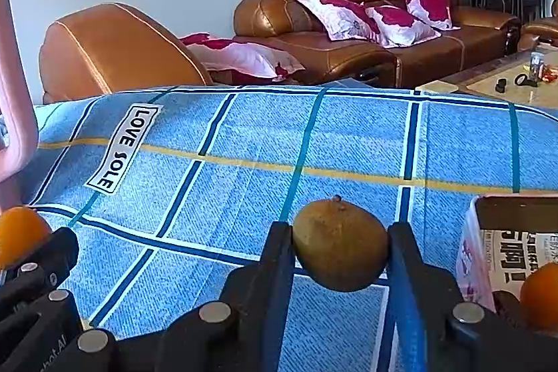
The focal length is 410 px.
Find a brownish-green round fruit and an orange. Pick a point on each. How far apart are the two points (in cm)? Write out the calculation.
Brownish-green round fruit: pixel (340, 245), depth ≈ 10.8 cm
Orange: pixel (551, 296), depth ≈ 17.6 cm
Offset in the image plane ≈ 12.2 cm
Depth offset = 17.6 − 10.8 = 6.8 cm
Total distance = √(offset in the image plane² + depth offset²) = √(12.2² + 6.8²) = 14.0 cm
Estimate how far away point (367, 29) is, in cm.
227.0
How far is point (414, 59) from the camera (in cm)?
226.1
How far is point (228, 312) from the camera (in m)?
0.08
